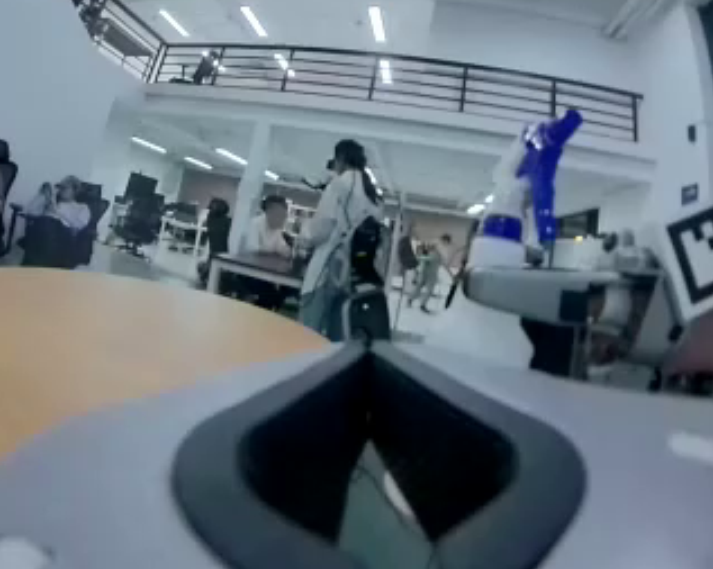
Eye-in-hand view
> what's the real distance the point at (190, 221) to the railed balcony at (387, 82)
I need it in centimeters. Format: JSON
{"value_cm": 455.9}
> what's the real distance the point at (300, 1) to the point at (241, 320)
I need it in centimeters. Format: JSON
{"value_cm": 595.0}
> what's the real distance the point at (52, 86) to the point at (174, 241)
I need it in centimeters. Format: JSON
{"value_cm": 439.6}
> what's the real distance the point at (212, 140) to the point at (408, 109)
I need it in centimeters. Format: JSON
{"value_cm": 353.5}
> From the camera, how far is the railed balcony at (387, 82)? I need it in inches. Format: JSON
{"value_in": 138.9}
